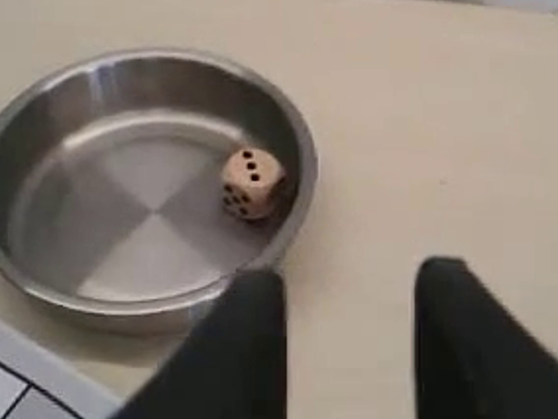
[request] how far away is point (446,378) from the camera in this shot
Roughly is fine. Tell me briefly.
[reply] In this image, the depth of point (446,378) is roughly 98 mm.
[request] What's the distance from my viewpoint to point (435,97)? Roughly is fine. Tell me briefly.
[reply] Looking through the camera, point (435,97) is about 605 mm away.
[request] Tell me the distance from the viewpoint to point (12,309). Roughly is fine. Tell me briefly.
[reply] Seen from the camera, point (12,309) lies at a depth of 511 mm.
[request] Figure out whether point (519,178) or point (395,374) is nearer the camera. Tell me briefly.
[reply] Depth-wise, of point (395,374) and point (519,178), the nearer is point (395,374).
[request] is point (309,201) closer than 300 mm to the camera
[reply] No.
[request] Find the distance between point (511,239) and the camera. Roughly is fine. Tell me briefly.
[reply] The distance between the lens and point (511,239) is 536 mm.
[request] What distance separates point (395,374) from point (519,178)? Roughly is fine. Tell me briefly.
[reply] Point (519,178) lies at a distance from point (395,374) of about 150 mm.
